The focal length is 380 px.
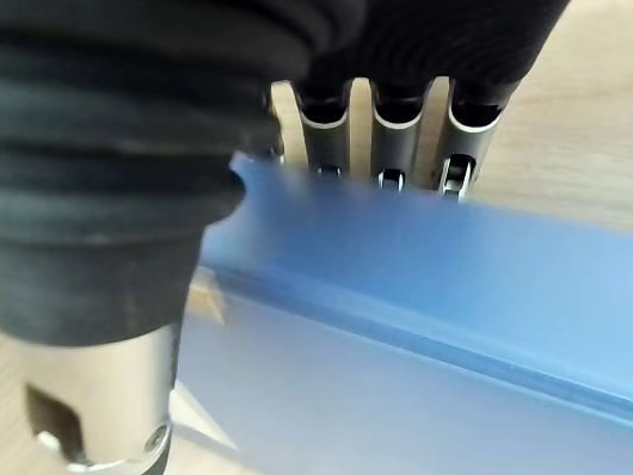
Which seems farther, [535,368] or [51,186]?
[535,368]

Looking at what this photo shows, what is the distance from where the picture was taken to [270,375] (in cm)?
14.2

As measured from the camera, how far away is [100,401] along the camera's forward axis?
79 mm

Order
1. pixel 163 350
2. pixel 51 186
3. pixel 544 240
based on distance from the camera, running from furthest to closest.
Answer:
pixel 544 240, pixel 163 350, pixel 51 186

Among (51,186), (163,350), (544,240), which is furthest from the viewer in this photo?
(544,240)

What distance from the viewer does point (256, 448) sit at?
0.673 feet

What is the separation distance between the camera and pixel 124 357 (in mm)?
76

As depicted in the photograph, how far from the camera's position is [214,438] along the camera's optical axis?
0.21 meters

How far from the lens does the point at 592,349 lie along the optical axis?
0.311 ft

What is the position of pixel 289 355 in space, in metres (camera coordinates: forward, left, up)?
(0.127, 0.009, -0.041)

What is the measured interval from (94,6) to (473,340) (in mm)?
100

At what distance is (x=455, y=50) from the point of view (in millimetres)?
87

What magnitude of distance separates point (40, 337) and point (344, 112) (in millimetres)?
113

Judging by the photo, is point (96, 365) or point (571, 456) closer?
point (96, 365)

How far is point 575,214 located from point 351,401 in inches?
4.16

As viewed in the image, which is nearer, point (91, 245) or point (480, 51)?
point (91, 245)

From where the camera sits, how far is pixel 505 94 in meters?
0.12

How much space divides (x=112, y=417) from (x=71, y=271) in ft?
0.13

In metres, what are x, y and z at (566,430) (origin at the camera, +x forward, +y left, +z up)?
(0.096, -0.066, -0.051)

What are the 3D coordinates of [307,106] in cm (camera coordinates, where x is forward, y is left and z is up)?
(12.7, 0.3, 4.3)

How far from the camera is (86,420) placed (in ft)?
0.27

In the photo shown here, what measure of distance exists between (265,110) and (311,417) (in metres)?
0.13

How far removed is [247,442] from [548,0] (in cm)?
22.0
